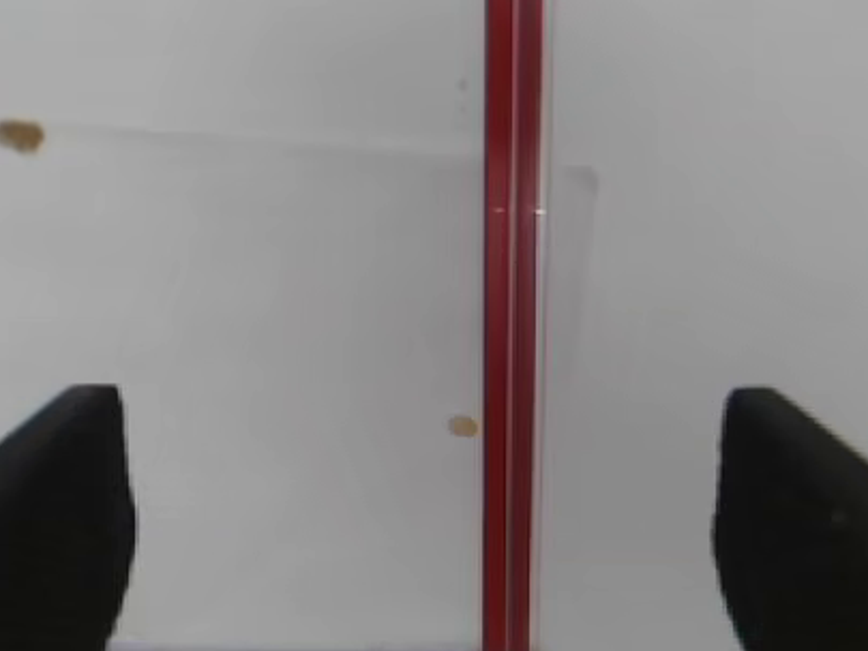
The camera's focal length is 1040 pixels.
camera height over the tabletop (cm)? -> 19.1
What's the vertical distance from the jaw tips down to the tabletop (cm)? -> 8.7
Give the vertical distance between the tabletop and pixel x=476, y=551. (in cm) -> 0.0
